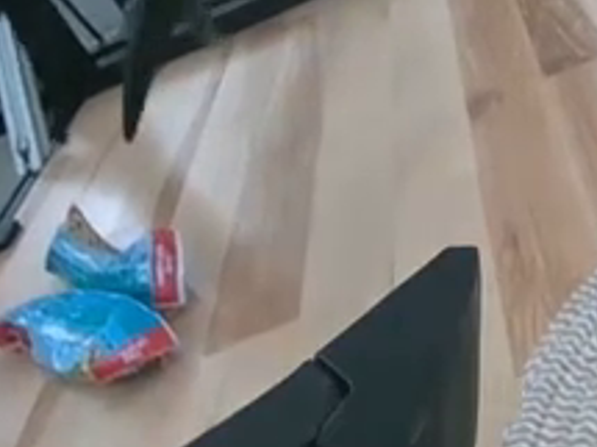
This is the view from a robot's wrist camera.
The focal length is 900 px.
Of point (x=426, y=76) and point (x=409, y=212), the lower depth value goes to point (x=409, y=212).
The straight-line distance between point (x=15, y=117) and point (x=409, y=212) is 41 cm.
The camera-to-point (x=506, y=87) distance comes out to 46 cm.
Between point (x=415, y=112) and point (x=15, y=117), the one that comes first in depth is point (x=415, y=112).
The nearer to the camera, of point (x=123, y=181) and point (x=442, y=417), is point (x=442, y=417).
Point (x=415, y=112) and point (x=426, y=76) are 4 cm apart.
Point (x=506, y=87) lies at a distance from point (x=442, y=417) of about 40 cm.
